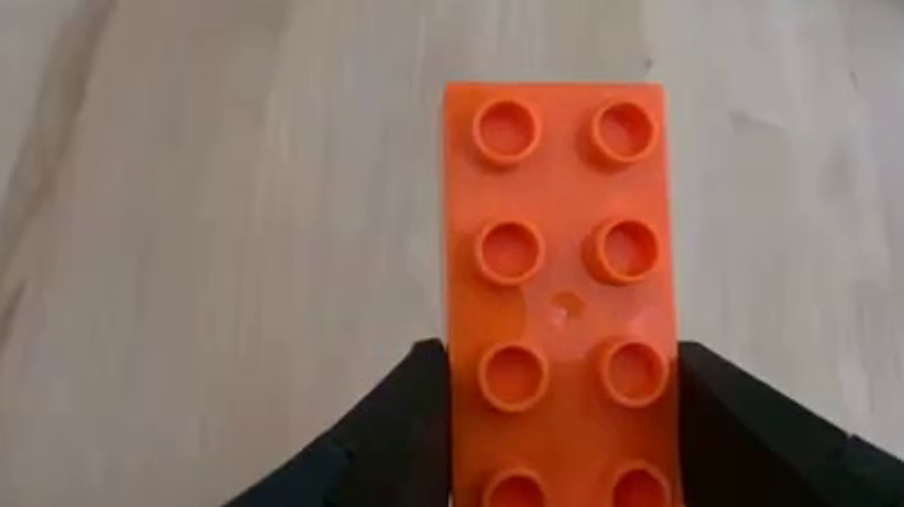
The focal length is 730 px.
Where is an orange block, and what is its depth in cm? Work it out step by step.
Location: (555, 152)
Opposite edges: (450, 320), (675, 313)
Span in pixels = √((675 − 450)² + (320 − 313)²) = 225 px
Real span ≈ 3.0 cm
Depth = focal length × real span ÷ span in pixels = 730 × 3.0 ÷ 225 = 9.7 cm
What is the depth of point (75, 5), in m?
0.19
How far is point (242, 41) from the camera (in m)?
0.21
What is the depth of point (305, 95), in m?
0.21
